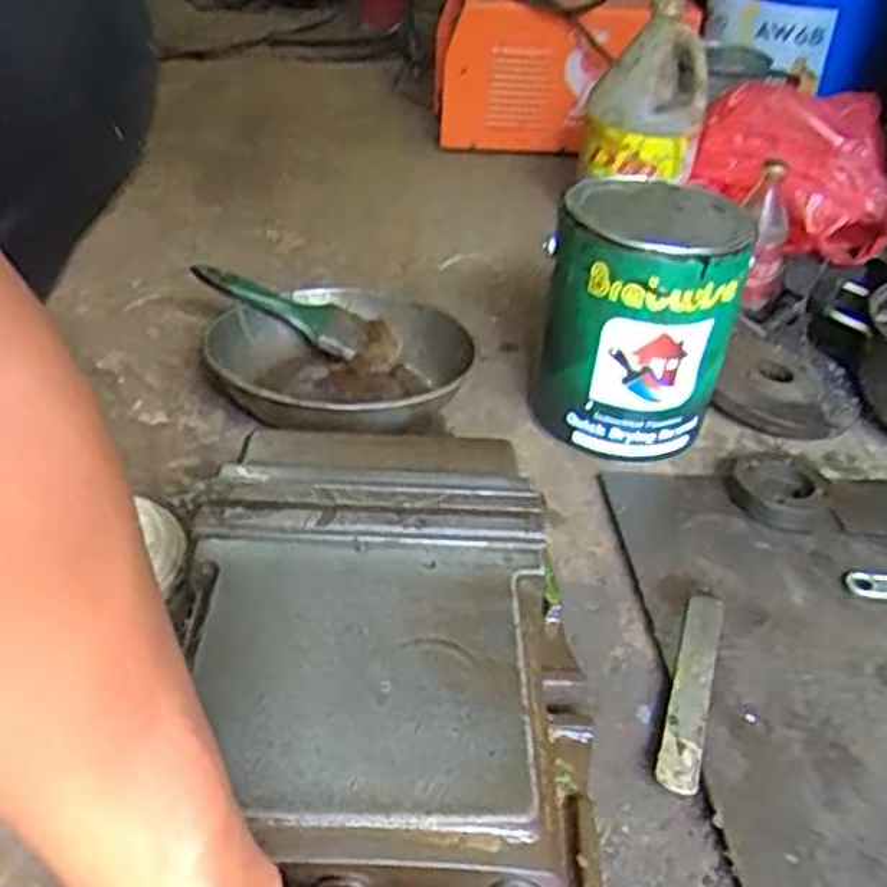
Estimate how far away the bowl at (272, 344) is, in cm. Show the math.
Edges: (201, 351), (473, 363)
Actual size ≈ 25.4 cm
Apparent size = √((473 - 201)² + (363 - 351)²) = 272 px
Focal length ≈ 900 px
Distance = focal length · actual size / apparent size = 900 · 25.4 / 272 = 84.0 cm
